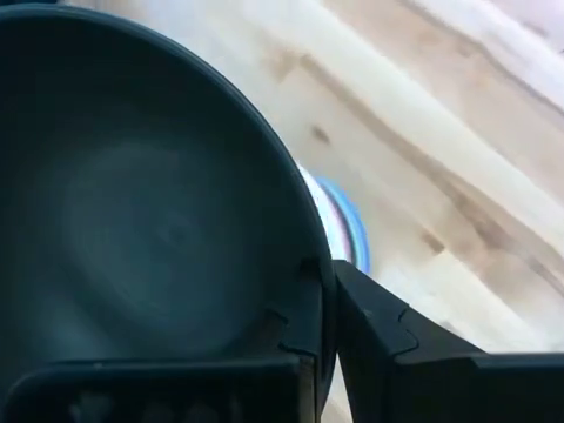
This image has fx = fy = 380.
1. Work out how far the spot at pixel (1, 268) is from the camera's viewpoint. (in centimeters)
14.8 cm.
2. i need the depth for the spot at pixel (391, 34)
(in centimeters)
34.7 cm.
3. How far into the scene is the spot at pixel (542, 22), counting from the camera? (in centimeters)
30.6 cm.
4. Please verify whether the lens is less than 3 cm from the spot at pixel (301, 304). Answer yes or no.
No.
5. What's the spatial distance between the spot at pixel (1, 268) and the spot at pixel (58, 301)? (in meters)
0.024 m.
